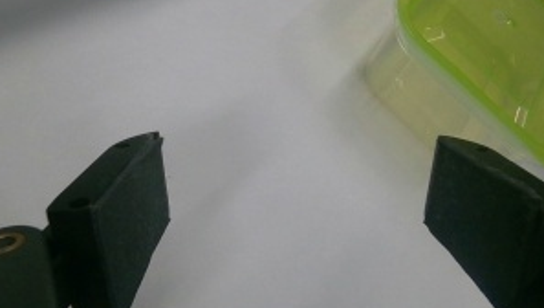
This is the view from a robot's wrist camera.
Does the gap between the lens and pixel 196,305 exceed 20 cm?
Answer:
no
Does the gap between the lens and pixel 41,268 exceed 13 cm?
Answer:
no
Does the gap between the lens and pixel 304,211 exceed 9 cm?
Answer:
yes
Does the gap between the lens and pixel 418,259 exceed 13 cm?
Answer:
yes
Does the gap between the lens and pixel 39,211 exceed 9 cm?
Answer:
yes
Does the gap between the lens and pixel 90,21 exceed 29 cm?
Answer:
no
